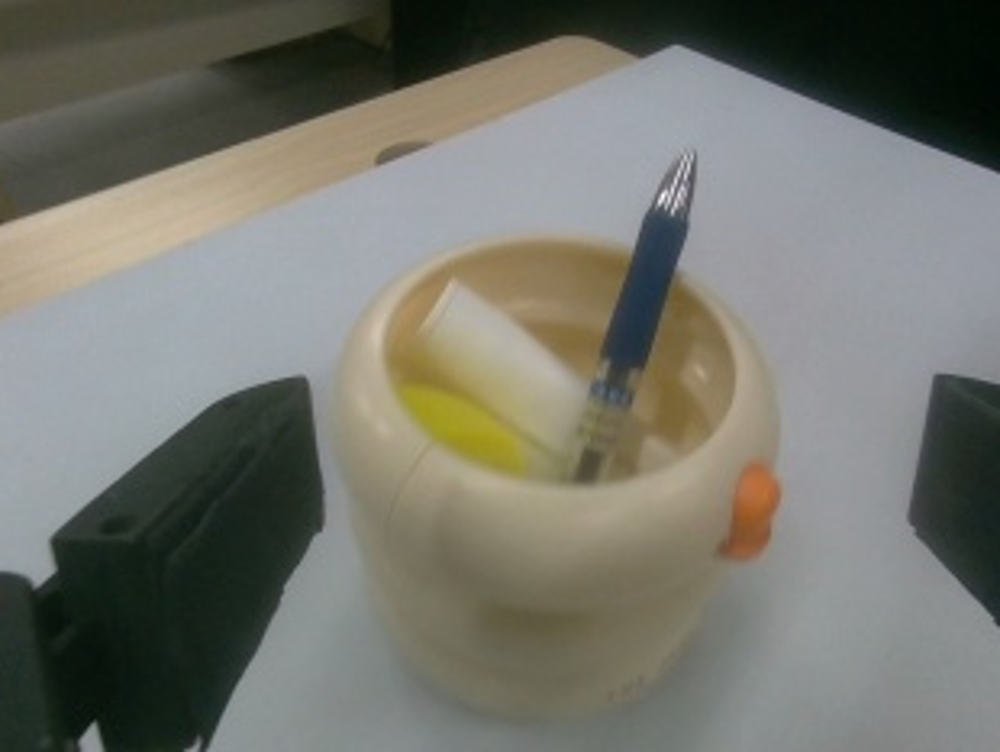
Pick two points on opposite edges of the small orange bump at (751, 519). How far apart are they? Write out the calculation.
True size: about 2.1 cm
Endpoints: (741, 561), (764, 467)
Apparent size = sqrt((764 - 741)^2 + (561 - 467)^2) = 97 px
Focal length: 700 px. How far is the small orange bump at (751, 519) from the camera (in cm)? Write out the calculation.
Depth = focal length * true size / apparent size = 700 * 2.1 / 97 = 15.2 cm
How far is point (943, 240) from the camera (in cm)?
38.1
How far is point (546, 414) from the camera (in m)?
0.177
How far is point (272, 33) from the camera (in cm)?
151.0
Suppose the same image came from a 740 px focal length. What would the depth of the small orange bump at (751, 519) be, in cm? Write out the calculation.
Depth = focal length * true size / apparent size = 740 * 2.1 / 97 = 16.0 cm
